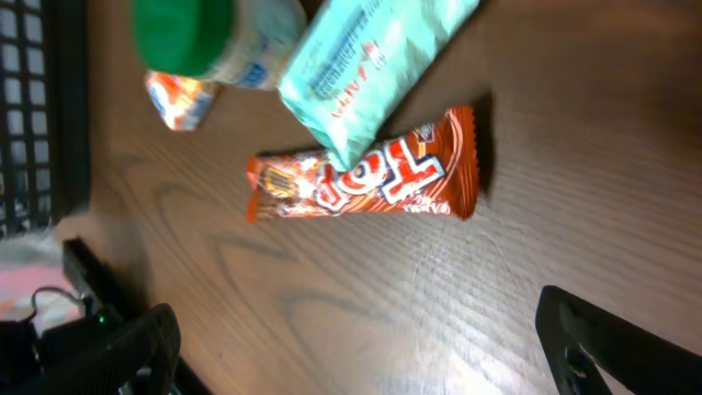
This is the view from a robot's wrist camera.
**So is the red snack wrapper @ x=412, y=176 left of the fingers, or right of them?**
The red snack wrapper @ x=412, y=176? right.

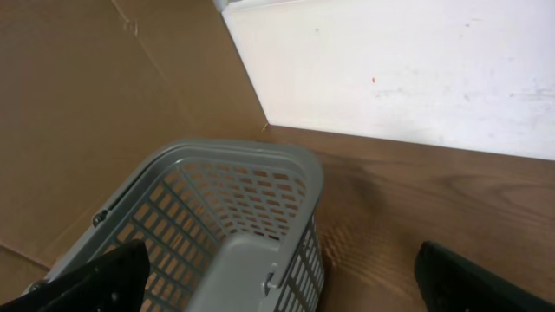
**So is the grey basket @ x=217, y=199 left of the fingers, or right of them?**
The grey basket @ x=217, y=199? left.

